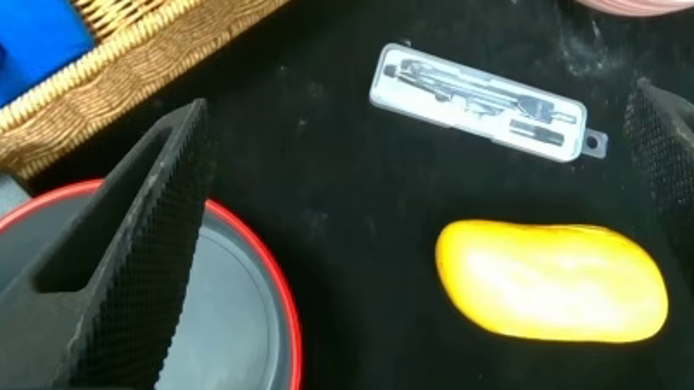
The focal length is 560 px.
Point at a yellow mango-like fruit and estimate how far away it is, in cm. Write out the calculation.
Pixel: (548, 283)
Edge pixels: (441, 277), (663, 287)
Size in the image = √((663 - 441)² + (287 - 277)²) = 222 px
Real size ≈ 11.1 cm
Depth = focal length × real size / size in the image = 560 × 11.1 / 222 = 28.0 cm
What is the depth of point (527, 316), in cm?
26.2
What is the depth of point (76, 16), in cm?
28.5
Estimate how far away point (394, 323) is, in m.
0.292
